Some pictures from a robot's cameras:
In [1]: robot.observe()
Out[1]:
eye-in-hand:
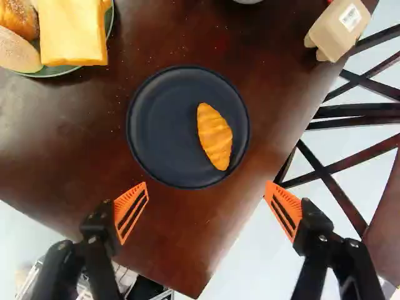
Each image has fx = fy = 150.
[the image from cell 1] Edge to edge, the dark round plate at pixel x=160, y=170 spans 26 centimetres.
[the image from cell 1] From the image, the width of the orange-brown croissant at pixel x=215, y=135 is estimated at 7 centimetres.
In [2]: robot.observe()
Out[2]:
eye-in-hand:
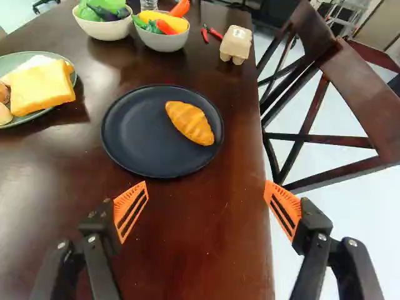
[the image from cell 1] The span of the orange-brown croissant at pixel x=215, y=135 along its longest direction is 12 centimetres.
